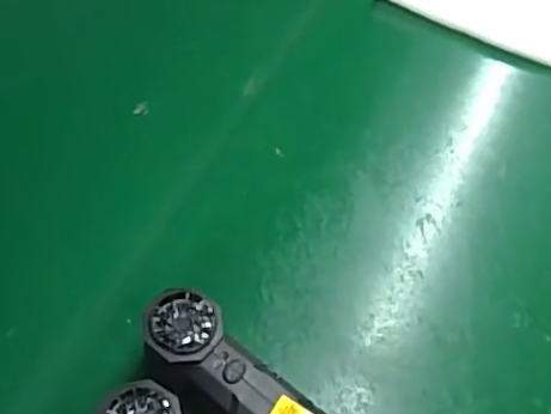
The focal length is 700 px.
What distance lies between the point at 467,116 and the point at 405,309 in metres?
0.160

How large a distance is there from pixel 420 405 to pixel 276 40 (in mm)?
293

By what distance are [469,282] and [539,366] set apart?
0.059 m

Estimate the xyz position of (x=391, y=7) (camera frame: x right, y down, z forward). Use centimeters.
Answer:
(9.0, -15.8, 56.0)

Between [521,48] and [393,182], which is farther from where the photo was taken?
[521,48]

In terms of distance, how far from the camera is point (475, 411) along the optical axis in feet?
1.264

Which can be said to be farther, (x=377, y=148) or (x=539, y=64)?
(x=539, y=64)

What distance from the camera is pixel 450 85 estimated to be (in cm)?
51.7

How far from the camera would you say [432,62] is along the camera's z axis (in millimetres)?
530

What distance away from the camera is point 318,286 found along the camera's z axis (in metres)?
0.421

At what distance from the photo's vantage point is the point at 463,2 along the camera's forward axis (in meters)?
0.567

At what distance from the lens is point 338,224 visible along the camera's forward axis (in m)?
0.446

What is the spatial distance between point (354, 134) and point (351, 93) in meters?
0.039

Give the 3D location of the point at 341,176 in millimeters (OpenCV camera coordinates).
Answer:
(42, -21, 466)

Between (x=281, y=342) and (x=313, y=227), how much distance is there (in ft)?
0.265

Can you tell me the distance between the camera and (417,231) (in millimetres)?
448

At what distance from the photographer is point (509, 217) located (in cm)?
46.0

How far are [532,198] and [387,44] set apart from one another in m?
0.158

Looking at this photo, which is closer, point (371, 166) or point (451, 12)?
point (371, 166)

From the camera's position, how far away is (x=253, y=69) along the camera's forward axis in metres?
0.525

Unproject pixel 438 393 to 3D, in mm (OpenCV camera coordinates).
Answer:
(87, 100, 390)
